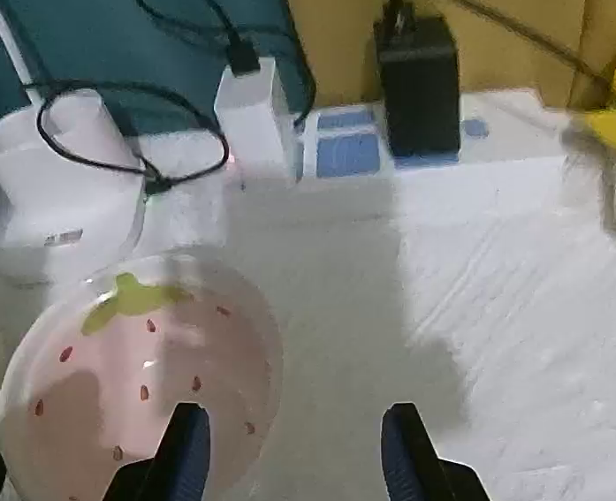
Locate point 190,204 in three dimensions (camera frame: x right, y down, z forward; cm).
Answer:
(-7.1, -2.8, 32.5)

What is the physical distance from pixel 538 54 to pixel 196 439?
27.9cm

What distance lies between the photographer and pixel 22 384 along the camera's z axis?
198 mm

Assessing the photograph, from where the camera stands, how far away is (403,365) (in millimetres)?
232

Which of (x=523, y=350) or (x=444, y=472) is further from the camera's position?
(x=523, y=350)

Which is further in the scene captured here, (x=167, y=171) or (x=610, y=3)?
(x=167, y=171)

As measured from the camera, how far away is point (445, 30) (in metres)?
0.234

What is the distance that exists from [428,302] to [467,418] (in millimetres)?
61

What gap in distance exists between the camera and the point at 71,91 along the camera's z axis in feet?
1.012

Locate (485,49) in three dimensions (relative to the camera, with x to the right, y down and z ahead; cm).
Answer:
(10.0, -11.4, 28.1)

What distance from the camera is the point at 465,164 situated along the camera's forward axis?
268 mm

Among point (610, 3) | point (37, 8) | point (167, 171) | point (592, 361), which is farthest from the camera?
point (167, 171)

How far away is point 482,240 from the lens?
0.873ft

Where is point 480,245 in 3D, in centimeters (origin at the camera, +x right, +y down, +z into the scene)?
(8.7, -0.3, 26.5)

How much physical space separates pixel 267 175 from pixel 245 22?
4.33 inches

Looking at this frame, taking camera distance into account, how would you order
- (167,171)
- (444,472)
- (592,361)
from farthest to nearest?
(167,171) > (592,361) > (444,472)

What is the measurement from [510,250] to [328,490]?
0.145m

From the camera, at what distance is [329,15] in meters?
0.273

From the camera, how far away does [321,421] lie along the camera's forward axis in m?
0.222

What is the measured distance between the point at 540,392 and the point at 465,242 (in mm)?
89

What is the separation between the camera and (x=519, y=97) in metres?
0.298

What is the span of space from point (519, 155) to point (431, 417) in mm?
143

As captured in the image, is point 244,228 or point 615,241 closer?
point 615,241
